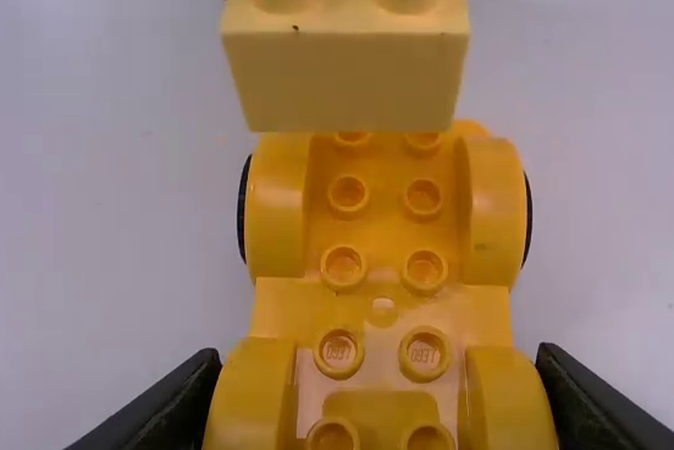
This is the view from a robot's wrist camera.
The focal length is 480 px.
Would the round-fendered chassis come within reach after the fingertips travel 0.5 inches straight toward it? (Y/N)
N.
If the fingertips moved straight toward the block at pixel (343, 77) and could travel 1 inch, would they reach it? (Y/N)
N.
